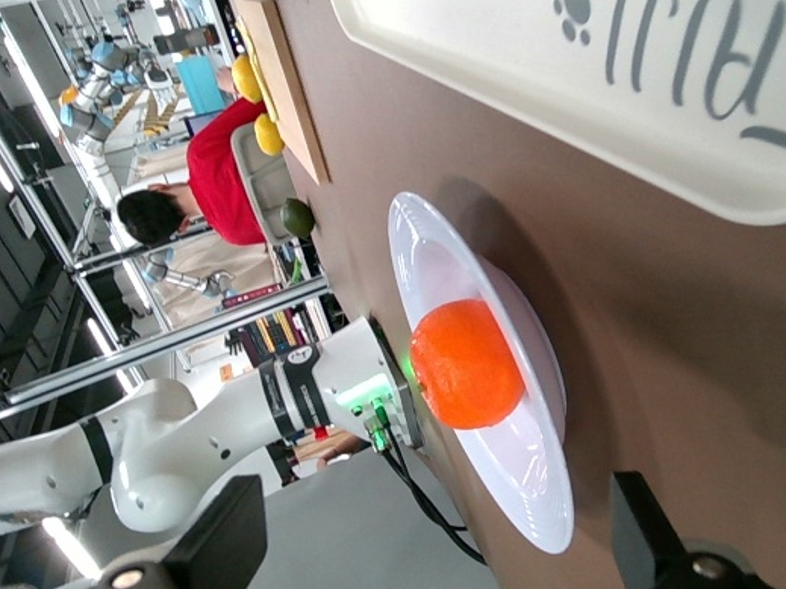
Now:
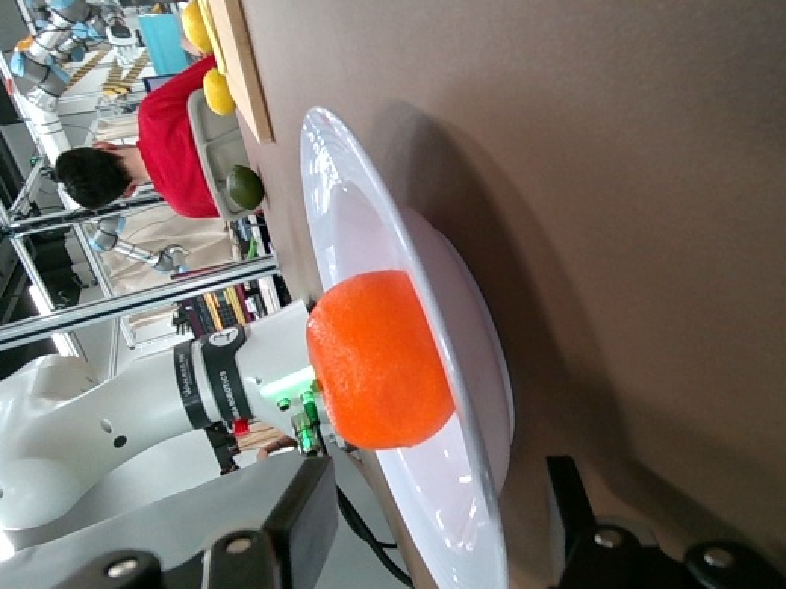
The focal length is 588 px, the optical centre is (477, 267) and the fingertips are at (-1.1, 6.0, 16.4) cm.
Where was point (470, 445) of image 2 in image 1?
[540, 416]
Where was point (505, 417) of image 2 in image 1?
[560, 400]
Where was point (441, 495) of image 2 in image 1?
[514, 461]
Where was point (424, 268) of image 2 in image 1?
[499, 298]
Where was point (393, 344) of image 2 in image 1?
[476, 353]
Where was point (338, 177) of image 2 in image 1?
[421, 237]
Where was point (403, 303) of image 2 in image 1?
[481, 323]
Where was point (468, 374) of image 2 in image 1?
[537, 369]
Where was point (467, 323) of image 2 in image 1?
[533, 338]
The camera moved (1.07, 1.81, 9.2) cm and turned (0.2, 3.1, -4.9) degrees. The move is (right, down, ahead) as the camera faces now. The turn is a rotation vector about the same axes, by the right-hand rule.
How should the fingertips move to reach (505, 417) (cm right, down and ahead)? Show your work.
Match in image 1: (560, 400)
Lens distortion: small, but the point shifts too little to triangulate reliably
Depth by eye ≈ 17.7 cm
Right of the camera = (x - centre x) · depth / focal length = (505 - 477) · 17.7 / 588 = 0.8 cm
Down from the camera = (y - centre y) · depth / focal length = (417 - 267) · 17.7 / 588 = 4.5 cm
Offset = (right, down, depth) - fingertips = (0.8, 4.5, 17.7) - (-1.1, 6.0, 16.4) = (1.9, -1.5, 1.3) cm
Is that point where the fingertips would close? maybe
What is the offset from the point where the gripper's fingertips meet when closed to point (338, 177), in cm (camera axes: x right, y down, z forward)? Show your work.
Match in image 1: (421, 237)
Lens distortion: small
Without the rotation = (421, 237) rotated by (-0.2, -3.1, 4.9) degrees = (391, 233)
Disparity in y = 233 - 177 = 56 px
Pixels from centre = 233 - 267 = -34 px
Depth = (focal length · move down - pixels from centre · move ahead) / disparity = (588 · 1.81 - (-34) · 9.2) / 56 = (1064.28 - (-312.8)) / 56 = 1377.08 / 56 = 24.6 cm
Right of the camera = (x - centre x) · depth / focal length = (338 - 477) · 24.6 / 588 = -5.8 cm
Down from the camera = (y - centre y) · depth / focal length = (177 - 267) · 24.6 / 588 = -3.8 cm
Offset = (right, down, depth) - fingertips = (-5.8, -3.8, 24.6) - (-1.1, 6.0, 16.4) = (-4.7, -9.8, 8.2) cm
Is that point where the fingertips would close? no
